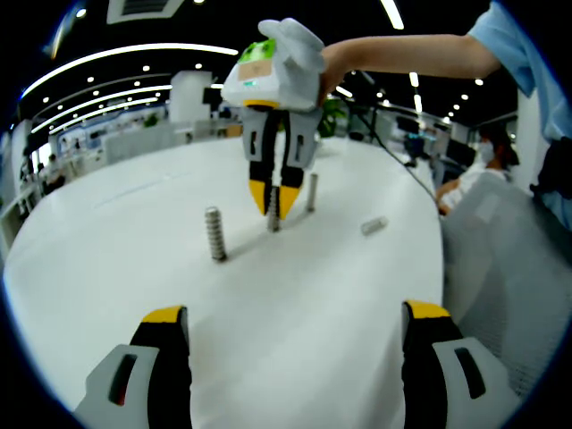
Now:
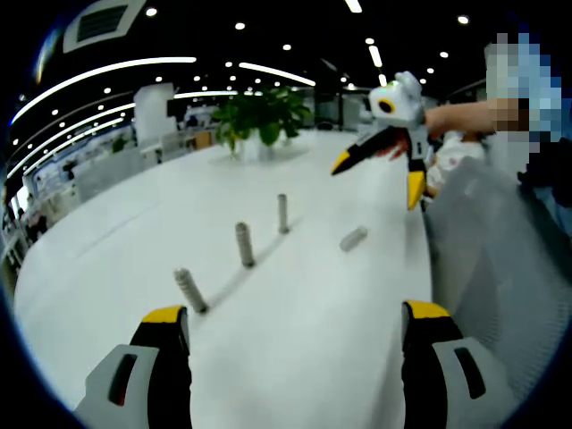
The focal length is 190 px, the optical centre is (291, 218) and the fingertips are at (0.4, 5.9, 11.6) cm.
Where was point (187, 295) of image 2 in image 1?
[211, 236]
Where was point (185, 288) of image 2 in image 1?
[212, 227]
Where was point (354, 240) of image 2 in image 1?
[375, 227]
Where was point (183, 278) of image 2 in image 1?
[213, 215]
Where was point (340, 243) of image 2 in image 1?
[360, 227]
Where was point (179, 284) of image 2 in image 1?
[207, 222]
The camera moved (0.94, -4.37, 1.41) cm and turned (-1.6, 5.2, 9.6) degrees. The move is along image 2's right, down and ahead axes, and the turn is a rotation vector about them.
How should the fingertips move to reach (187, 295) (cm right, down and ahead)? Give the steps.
Match in image 1: (211, 236)
Lens distortion: too large to triangulate
Depth by eye: about 14.3 cm
Right of the camera: about -9.4 cm
Down from the camera: about 6.9 cm
Offset = (right, down, depth) - fingertips = (-9.4, 6.9, 14.3) - (0.4, 5.9, 11.6) = (-9.8, 1.0, 2.7) cm
If I closed now, would that point be between the fingertips? no
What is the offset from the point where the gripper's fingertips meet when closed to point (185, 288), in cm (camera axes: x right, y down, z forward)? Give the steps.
Match in image 1: (212, 227)
Lens distortion: too large to triangulate
Depth by eye: about 13.8 cm
Right of the camera: about -9.1 cm
Down from the camera: about 6.0 cm
Offset = (right, down, depth) - fingertips = (-9.1, 6.0, 13.8) - (0.4, 5.9, 11.6) = (-9.5, 0.1, 2.2) cm
If I closed now, would that point be between the fingertips? no
